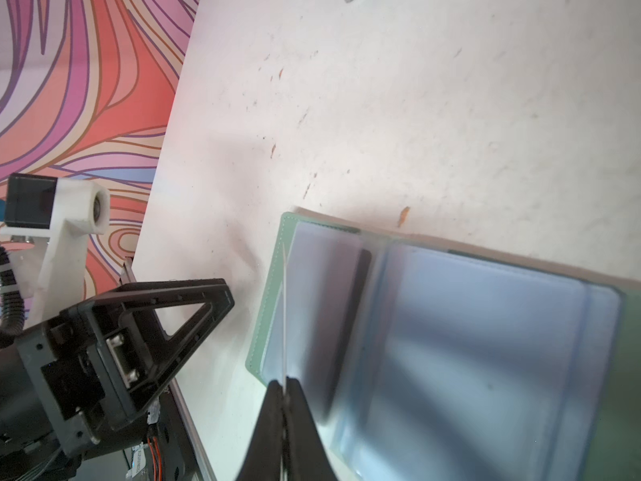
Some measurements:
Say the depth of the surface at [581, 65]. 105 mm
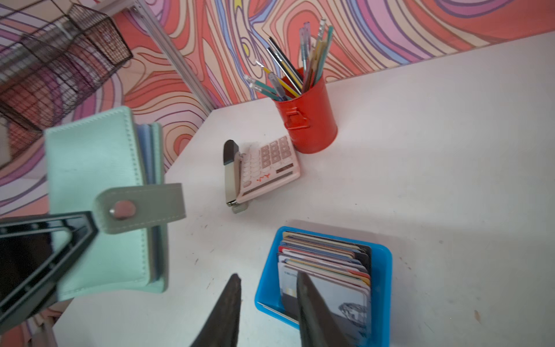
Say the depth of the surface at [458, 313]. 173 mm
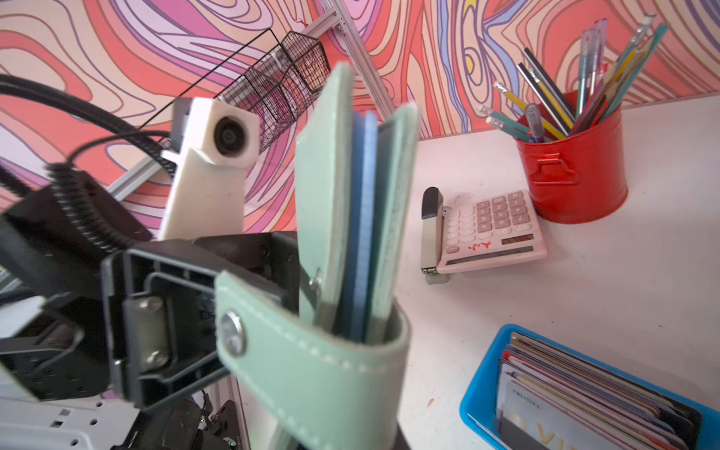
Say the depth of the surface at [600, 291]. 248 mm
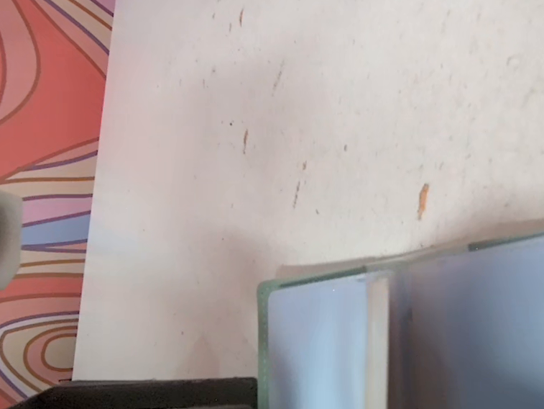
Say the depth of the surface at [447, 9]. 135 mm
